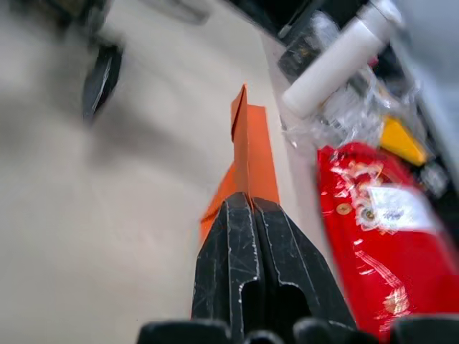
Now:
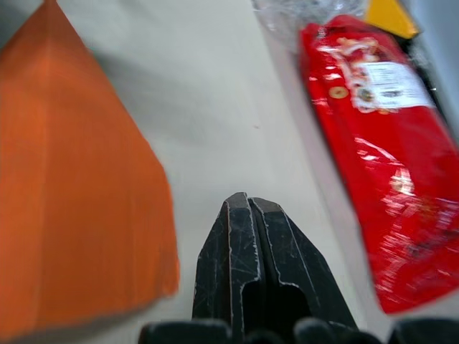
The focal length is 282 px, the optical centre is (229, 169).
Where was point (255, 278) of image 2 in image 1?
on the gripper
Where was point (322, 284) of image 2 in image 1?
on the gripper
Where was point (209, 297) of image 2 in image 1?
on the gripper
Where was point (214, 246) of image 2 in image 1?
on the gripper
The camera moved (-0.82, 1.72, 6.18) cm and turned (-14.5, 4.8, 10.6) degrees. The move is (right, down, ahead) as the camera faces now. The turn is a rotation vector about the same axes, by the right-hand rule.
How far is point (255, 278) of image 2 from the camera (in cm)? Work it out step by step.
Same point in image 1: it moves with the camera, so can't triangulate
Depth by eye ≈ 5.8 cm
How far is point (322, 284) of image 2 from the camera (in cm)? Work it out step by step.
Same point in image 1: it moves with the camera, so can't triangulate
Depth by eye ≈ 6.0 cm
